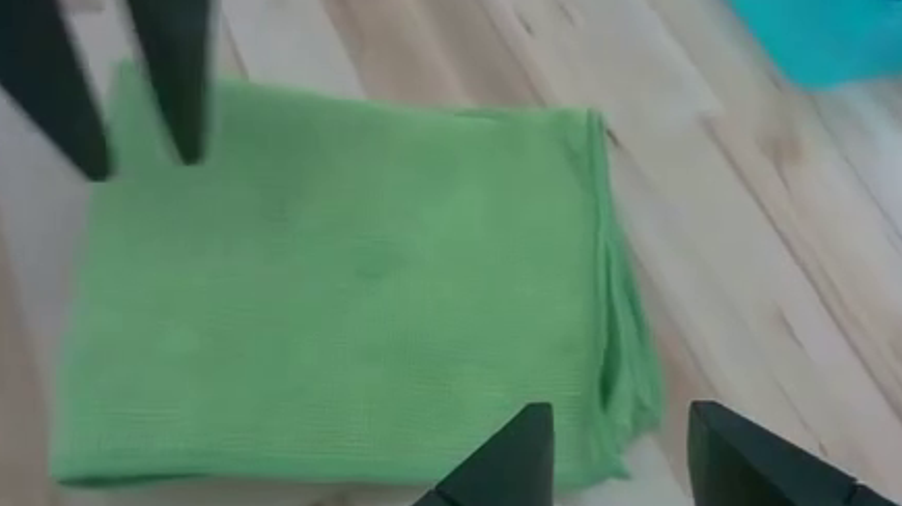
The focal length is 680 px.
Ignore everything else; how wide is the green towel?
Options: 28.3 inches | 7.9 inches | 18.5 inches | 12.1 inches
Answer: 7.9 inches
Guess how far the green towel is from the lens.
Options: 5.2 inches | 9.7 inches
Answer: 9.7 inches
